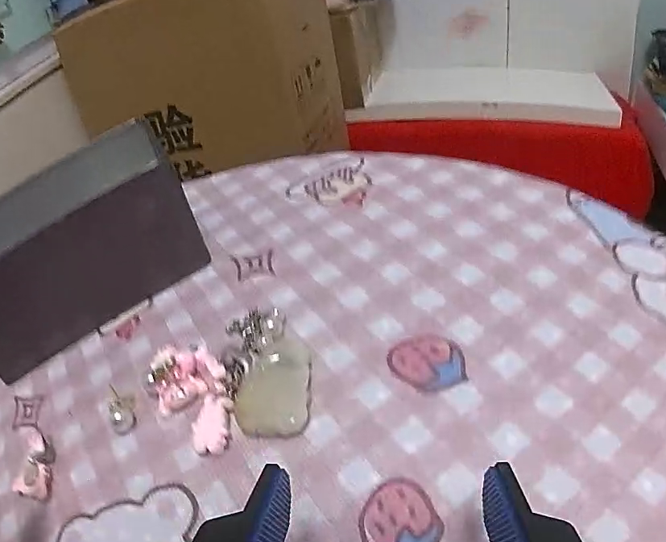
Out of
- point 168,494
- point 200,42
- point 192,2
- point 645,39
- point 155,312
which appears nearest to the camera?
point 168,494

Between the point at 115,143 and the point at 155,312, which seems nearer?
the point at 155,312

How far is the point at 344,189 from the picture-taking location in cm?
29.8

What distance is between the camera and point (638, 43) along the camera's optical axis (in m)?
1.126

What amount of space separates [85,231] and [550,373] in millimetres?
218

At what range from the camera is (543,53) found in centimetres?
126.3

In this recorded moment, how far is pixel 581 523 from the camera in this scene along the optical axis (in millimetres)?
128

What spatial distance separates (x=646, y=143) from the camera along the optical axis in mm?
1115

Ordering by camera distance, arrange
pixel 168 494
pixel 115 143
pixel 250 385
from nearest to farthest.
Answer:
1. pixel 168 494
2. pixel 250 385
3. pixel 115 143

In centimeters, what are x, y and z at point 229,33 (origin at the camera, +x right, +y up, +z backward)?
(-17.2, 38.3, -72.5)

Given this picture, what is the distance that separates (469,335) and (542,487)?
0.072 m

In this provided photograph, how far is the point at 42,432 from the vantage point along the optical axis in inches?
8.00

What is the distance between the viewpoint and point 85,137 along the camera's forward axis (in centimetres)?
93.6

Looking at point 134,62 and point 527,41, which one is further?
point 527,41

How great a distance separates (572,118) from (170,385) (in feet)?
3.796

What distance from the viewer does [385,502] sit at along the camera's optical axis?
0.150 m

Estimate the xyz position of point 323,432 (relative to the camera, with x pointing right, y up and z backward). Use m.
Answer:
(-0.004, -0.059, -0.176)

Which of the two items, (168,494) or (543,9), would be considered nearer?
(168,494)

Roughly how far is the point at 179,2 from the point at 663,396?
818mm

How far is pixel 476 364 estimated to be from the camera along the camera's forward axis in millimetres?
185

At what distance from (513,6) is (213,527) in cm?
146.7

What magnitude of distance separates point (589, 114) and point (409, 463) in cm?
115.8

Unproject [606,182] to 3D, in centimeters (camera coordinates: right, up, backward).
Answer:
(67.2, 24.4, -110.2)
